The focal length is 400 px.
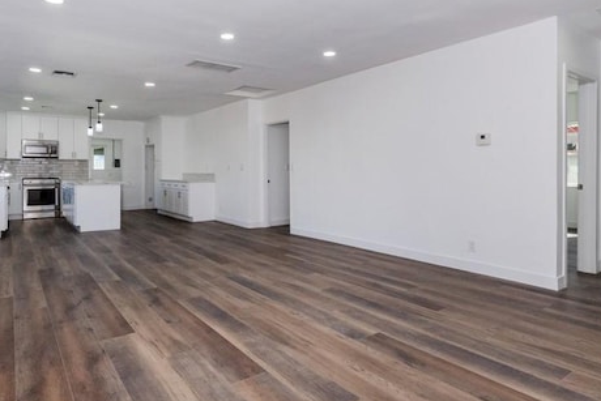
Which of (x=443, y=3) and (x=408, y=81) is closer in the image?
(x=443, y=3)

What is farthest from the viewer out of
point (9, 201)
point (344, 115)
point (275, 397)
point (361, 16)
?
point (9, 201)

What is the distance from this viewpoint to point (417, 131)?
15.9 feet

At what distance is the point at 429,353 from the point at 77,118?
9.38 m

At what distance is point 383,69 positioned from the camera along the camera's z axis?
203 inches

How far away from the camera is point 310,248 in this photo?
5.64 metres

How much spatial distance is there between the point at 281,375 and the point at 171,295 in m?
1.65

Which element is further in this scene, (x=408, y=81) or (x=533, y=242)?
(x=408, y=81)

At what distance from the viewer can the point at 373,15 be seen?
342cm

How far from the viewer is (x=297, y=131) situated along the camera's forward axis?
6.62 m

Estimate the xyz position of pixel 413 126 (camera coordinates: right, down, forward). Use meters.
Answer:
(1.34, -0.91, 4.88)

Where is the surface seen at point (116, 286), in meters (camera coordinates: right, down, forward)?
(-1.79, 0.83, 3.77)

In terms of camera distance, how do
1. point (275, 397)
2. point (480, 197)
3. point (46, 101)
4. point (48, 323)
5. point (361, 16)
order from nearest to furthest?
point (275, 397) < point (48, 323) < point (361, 16) < point (480, 197) < point (46, 101)

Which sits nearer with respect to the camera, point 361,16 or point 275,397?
point 275,397

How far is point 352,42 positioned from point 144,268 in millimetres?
3390

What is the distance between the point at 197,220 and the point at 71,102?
3.41 m

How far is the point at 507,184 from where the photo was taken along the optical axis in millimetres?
4145

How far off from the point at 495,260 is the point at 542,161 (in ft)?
3.52

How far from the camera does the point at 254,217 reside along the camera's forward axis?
7.56 meters

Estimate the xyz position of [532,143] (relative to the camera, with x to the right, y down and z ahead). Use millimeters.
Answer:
(2156, -555, 3943)

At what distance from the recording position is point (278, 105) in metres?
7.06

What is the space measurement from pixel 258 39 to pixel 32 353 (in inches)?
129

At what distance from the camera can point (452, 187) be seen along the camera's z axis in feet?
15.0
